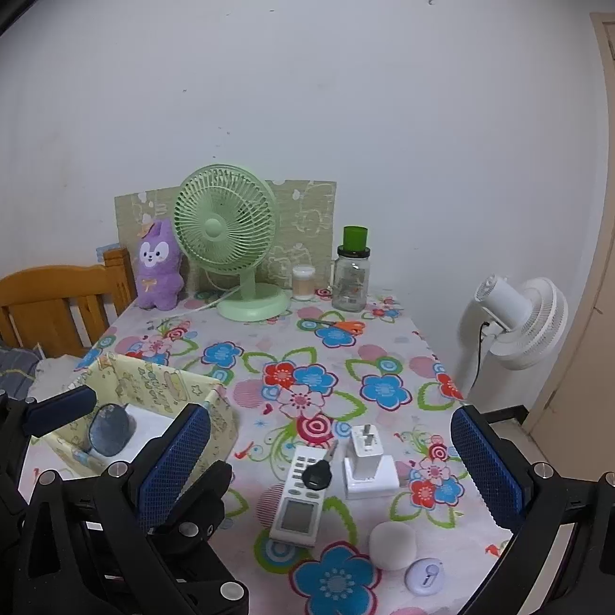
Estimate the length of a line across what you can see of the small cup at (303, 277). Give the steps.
Actual size ≈ 8.2 cm
Edges: (303, 265), (303, 300)
Size in the image = 300 - 265 = 35 px
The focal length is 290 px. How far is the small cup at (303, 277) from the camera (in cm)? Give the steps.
Distance = focal length * actual size / size in the image = 290 * 8.2 / 35 = 67.9 cm
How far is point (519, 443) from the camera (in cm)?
111.9
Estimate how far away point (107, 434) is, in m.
0.265
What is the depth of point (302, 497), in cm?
25.7
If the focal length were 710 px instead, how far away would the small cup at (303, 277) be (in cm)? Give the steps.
Distance = focal length * actual size / size in the image = 710 * 8.2 / 35 = 166.3 cm
